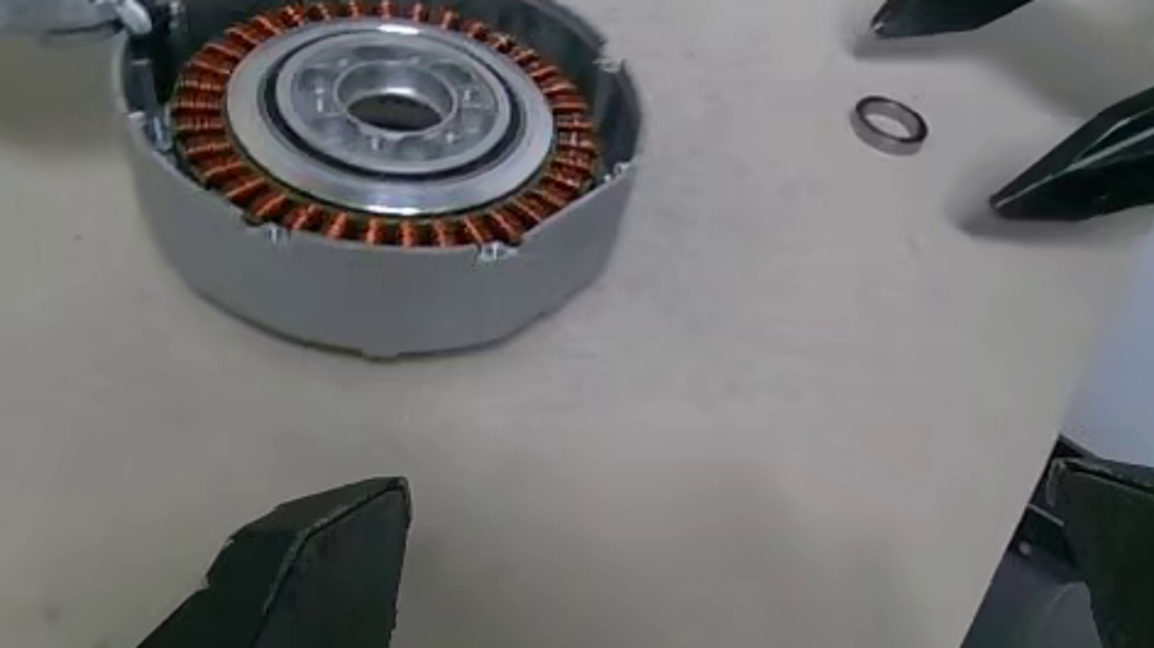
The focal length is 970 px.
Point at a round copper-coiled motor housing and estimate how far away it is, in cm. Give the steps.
Position in the image: (385, 140)
Edge pixels: (122, 95), (624, 204)
Apparent span = sqrt((624 - 122)^2 + (204 - 95)^2) = 514 px
Actual span: about 8.5 cm
Distance = focal length * actual span / apparent span = 970 * 8.5 / 514 = 16.0 cm
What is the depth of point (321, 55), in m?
0.17
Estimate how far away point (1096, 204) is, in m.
0.21
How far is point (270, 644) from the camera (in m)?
0.07
